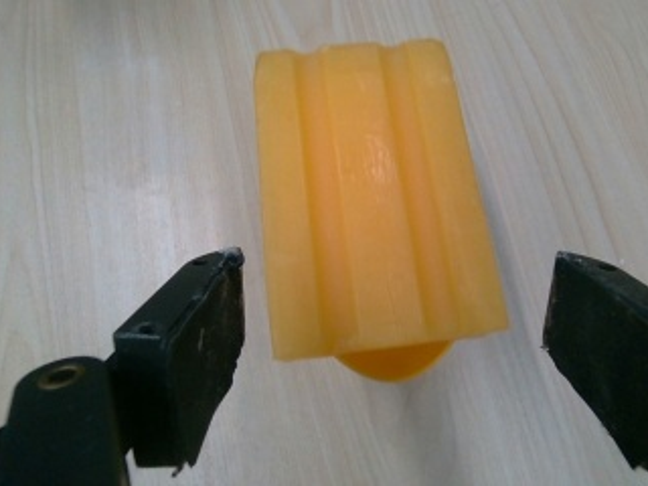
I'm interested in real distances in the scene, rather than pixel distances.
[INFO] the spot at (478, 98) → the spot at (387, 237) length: 0.156 meters
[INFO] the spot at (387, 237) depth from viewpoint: 0.136 meters
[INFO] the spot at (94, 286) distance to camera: 0.226 meters
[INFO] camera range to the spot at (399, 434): 0.200 meters
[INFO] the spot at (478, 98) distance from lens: 0.248 meters
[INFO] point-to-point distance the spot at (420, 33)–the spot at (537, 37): 0.072 meters
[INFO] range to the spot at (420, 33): 0.263 meters
